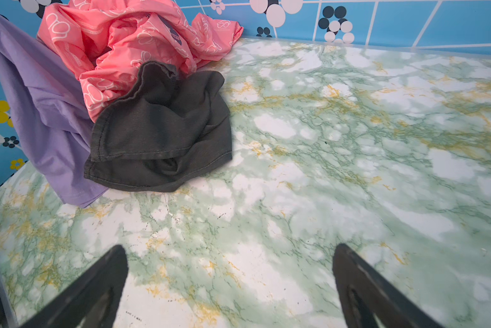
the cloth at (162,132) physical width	0.221 metres
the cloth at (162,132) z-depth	0.366 metres
